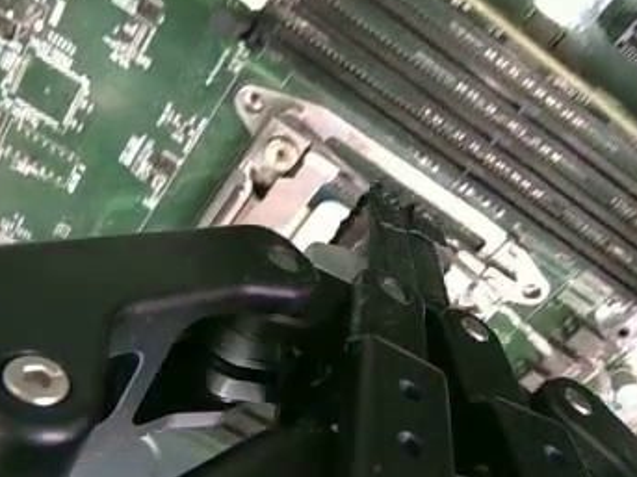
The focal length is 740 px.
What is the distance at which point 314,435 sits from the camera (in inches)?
3.38

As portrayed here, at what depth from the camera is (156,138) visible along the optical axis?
7.80 inches

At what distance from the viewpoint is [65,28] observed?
18.6 cm

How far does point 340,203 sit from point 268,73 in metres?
0.038

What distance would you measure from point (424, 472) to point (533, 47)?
0.123 metres

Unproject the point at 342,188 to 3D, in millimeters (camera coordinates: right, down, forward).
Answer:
(6, -13, 196)

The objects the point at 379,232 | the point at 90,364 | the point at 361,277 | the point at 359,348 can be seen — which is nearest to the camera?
the point at 90,364

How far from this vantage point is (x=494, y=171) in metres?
0.191

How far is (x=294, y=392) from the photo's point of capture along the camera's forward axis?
111 mm

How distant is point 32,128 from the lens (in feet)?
0.660

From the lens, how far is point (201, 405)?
0.105m

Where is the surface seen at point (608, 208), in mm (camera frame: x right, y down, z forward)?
(76, -8, 193)

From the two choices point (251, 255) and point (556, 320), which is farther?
point (556, 320)

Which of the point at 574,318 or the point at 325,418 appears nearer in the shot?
the point at 325,418

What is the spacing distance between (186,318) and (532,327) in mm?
146

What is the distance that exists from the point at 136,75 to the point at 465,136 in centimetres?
8.4

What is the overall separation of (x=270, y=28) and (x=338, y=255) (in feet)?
0.217

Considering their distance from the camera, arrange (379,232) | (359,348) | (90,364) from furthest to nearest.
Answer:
(379,232)
(359,348)
(90,364)

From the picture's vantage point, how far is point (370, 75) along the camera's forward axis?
180 mm

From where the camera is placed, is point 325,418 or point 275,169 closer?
point 325,418

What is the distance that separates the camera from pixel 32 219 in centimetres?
21.6

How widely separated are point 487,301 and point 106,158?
0.370 ft

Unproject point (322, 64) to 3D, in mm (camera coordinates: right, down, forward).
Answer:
(1, -42, 180)
